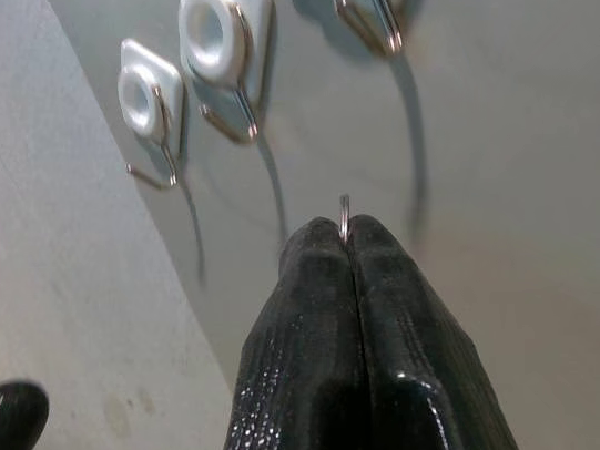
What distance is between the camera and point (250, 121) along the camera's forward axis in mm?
162

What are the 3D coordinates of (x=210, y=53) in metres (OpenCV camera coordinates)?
(-0.031, -0.060, 0.156)

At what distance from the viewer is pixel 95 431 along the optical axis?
52.9 centimetres

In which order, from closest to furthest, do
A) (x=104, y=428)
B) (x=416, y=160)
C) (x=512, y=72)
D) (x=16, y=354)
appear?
(x=512, y=72) → (x=416, y=160) → (x=104, y=428) → (x=16, y=354)

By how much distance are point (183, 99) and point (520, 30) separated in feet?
0.448

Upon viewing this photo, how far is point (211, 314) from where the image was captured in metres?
0.239

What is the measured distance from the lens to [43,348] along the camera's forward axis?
57.2cm

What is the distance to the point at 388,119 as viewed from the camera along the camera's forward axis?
122 millimetres

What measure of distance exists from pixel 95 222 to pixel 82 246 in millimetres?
50

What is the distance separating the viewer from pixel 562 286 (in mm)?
105

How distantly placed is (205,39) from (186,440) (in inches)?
11.35

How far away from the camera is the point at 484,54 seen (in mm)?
99

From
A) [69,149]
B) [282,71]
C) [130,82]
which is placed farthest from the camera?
[69,149]

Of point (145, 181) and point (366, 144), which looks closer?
point (366, 144)

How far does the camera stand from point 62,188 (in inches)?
13.55

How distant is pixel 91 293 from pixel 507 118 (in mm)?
364

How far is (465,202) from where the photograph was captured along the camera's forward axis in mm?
115

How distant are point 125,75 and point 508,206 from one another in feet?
0.557

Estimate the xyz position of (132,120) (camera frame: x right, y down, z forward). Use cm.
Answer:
(-7.7, -4.8, 20.7)

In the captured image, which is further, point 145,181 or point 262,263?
point 145,181

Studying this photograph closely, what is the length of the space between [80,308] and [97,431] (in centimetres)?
20.0

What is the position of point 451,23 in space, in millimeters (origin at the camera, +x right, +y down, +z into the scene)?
(35, -47, 101)
